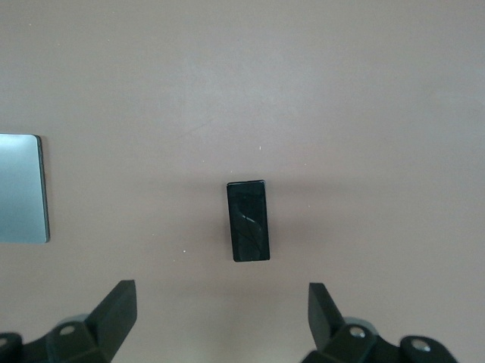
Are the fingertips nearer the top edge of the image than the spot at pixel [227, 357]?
yes
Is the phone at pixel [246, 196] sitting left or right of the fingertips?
right
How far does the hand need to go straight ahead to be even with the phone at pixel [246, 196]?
~38.2 centimeters
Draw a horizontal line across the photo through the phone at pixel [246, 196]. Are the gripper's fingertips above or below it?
below
